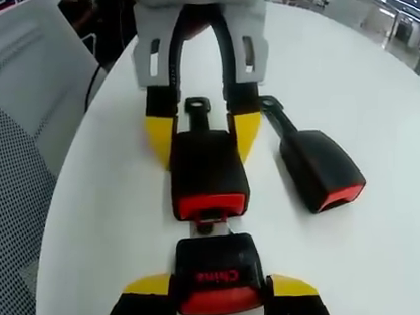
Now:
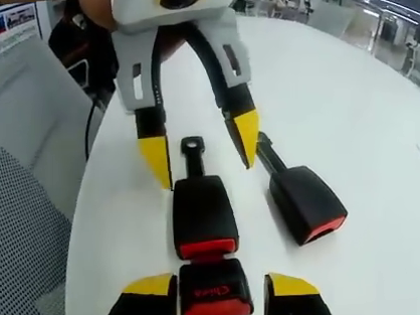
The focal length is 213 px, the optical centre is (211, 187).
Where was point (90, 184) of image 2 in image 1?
[86, 138]
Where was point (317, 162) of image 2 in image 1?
[329, 134]
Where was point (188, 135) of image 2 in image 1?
[193, 95]
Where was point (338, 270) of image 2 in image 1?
[352, 246]
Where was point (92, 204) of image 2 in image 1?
[85, 157]
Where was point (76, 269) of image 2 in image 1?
[58, 224]
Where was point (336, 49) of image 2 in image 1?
[349, 40]
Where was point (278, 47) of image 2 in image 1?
[292, 30]
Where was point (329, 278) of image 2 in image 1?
[342, 254]
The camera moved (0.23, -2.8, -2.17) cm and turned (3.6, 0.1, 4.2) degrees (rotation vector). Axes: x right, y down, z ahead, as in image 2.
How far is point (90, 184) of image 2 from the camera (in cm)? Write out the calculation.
Same point in image 1: (86, 138)
Lens distortion: too large to triangulate
Depth by eye ≈ 22.8 cm
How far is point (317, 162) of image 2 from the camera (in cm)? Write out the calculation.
Same point in image 1: (329, 134)
Lens distortion: too large to triangulate
Depth by eye ≈ 25.1 cm
